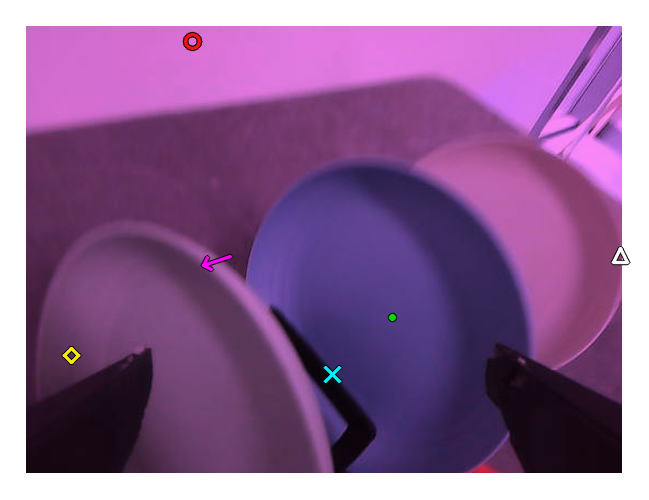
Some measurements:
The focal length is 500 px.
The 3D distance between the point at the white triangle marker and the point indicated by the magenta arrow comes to 31.8 centimetres.
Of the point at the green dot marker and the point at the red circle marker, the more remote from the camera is the point at the red circle marker.
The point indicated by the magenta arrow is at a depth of 19.2 centimetres.
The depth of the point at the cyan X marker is 31.2 centimetres.
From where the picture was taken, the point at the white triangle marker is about 37.0 centimetres away.
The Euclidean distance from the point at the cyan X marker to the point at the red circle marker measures 42.3 centimetres.
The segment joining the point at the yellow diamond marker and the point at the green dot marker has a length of 18.8 centimetres.
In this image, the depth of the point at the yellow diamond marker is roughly 27.5 centimetres.
